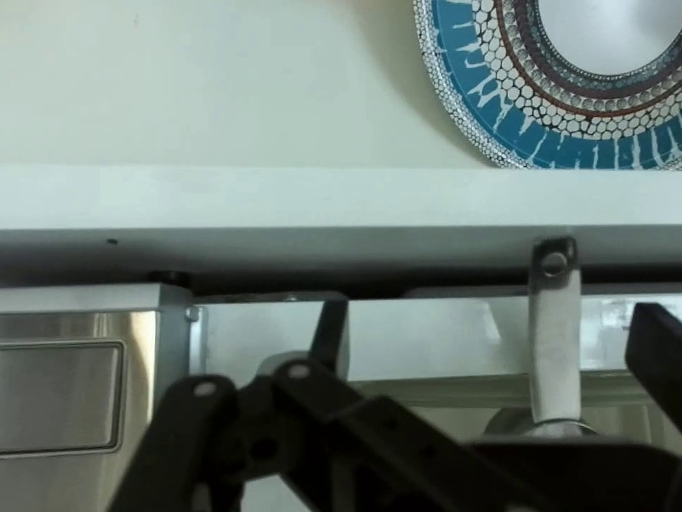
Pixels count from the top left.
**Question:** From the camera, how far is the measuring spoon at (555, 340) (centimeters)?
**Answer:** 17.3 centimeters

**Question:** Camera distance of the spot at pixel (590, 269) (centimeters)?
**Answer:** 23.3 centimeters

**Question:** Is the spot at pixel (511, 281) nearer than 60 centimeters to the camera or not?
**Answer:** Yes

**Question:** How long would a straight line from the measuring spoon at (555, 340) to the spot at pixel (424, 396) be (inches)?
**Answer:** 2.1 inches

